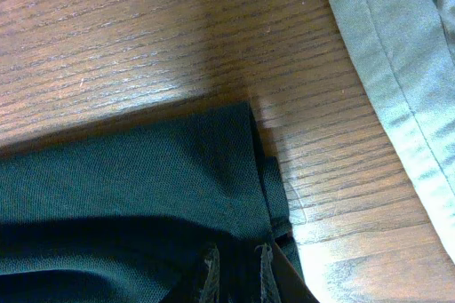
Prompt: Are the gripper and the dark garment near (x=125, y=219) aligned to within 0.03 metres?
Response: no

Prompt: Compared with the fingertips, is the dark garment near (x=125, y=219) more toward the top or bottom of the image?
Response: top

